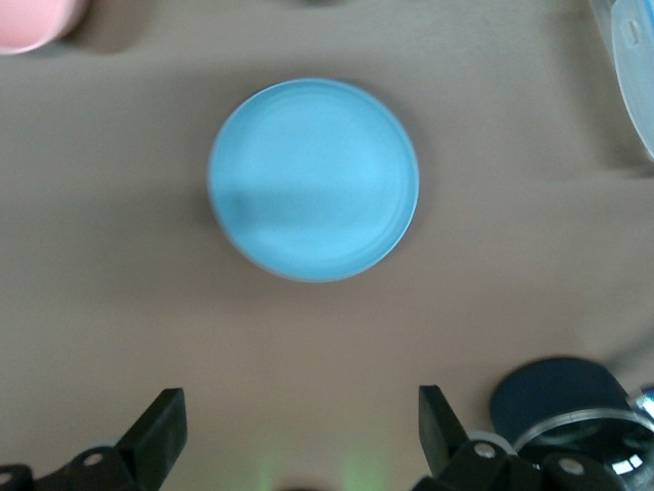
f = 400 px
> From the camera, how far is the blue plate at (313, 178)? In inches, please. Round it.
It's about 15 inches away.
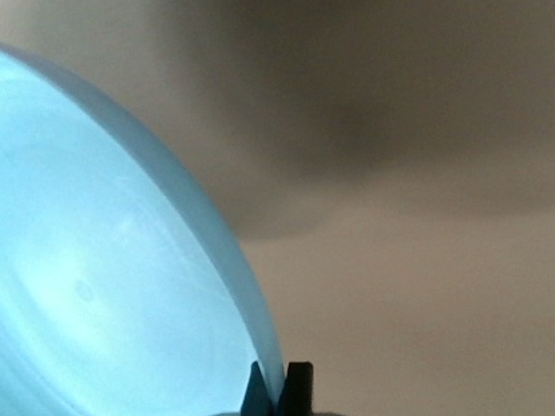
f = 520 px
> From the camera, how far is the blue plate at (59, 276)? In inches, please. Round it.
It's about 7 inches away.
